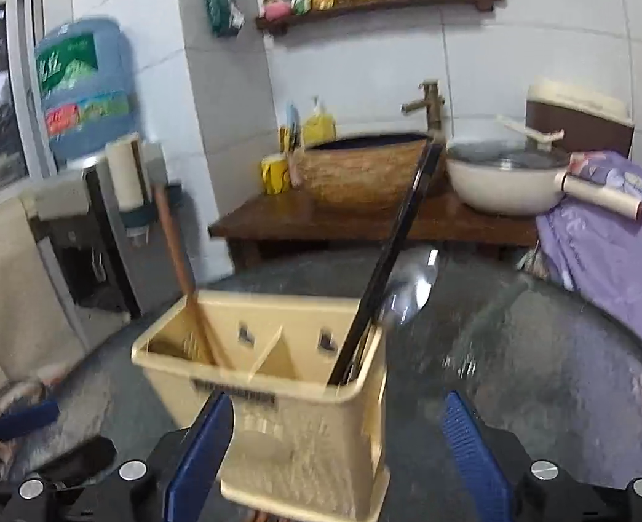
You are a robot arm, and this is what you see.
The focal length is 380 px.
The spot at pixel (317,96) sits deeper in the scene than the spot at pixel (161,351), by 0.920 meters.
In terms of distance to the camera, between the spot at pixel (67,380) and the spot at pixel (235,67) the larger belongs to the spot at pixel (235,67).
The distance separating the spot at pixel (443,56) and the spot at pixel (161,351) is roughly 1.115 meters.
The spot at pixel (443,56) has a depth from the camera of 0.977 meters.
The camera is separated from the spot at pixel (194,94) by 0.892 meters.
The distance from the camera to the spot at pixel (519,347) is 0.378 meters.
